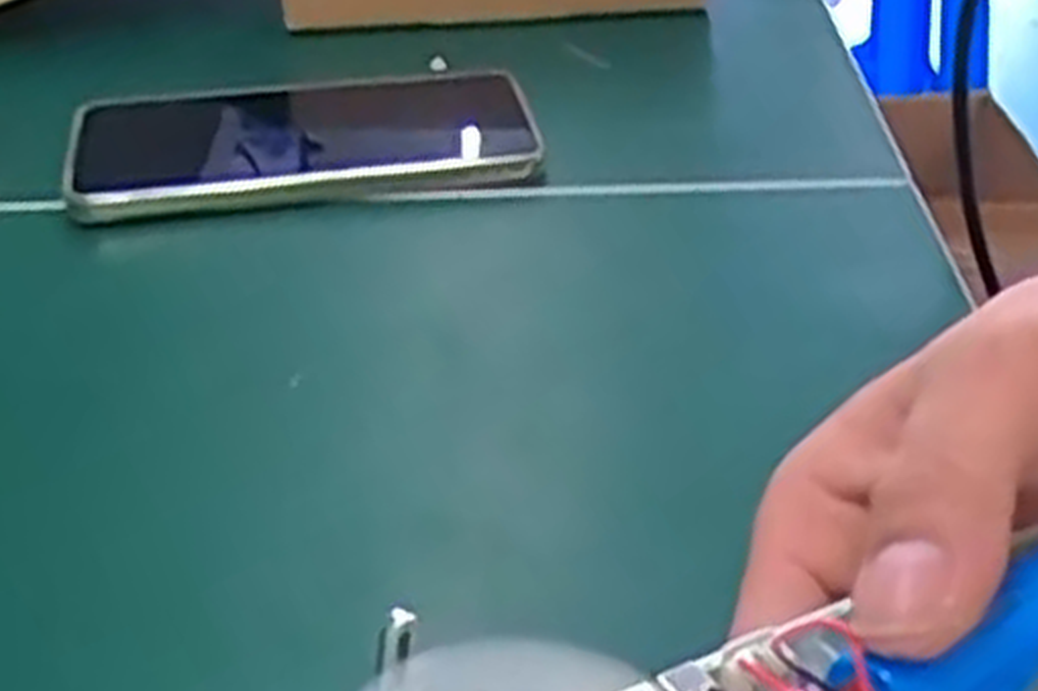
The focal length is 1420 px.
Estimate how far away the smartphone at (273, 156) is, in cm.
52.6
